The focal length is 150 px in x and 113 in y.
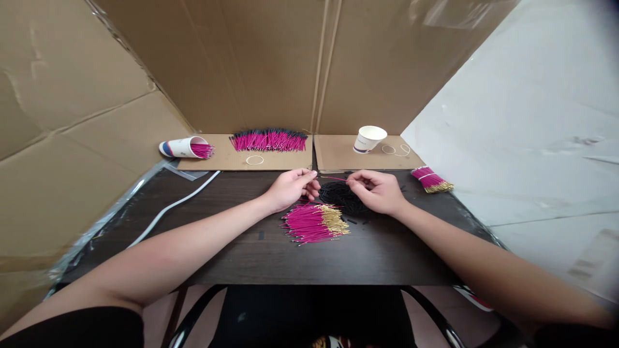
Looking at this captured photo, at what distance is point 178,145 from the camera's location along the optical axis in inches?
15.09

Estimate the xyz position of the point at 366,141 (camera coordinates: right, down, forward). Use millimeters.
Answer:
(171, -120, 416)

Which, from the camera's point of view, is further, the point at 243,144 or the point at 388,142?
the point at 388,142

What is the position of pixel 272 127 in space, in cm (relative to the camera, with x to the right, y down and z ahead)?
(-10.0, -20.2, 49.5)

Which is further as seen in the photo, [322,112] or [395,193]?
[322,112]

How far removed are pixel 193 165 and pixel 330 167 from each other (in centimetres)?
37.7

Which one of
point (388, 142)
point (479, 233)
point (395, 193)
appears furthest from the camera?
point (388, 142)

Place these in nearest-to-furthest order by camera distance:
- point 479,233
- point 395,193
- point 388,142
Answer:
1. point 395,193
2. point 479,233
3. point 388,142

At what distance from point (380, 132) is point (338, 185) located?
0.220 m

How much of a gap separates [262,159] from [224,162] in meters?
0.103

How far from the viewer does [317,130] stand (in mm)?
514

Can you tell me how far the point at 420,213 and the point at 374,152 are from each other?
0.279m

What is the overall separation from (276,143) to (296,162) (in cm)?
9.9

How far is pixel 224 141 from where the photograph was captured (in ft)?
1.580

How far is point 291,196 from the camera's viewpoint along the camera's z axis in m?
0.293

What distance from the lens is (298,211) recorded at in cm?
31.9

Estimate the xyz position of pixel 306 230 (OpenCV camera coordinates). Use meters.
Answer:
(0.005, 0.141, 0.300)

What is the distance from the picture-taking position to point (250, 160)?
1.410 ft

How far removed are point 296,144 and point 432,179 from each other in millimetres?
388

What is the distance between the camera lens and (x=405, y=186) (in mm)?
410

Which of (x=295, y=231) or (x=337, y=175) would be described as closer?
(x=295, y=231)

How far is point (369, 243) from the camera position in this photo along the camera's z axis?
0.971 ft

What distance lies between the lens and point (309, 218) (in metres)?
0.307
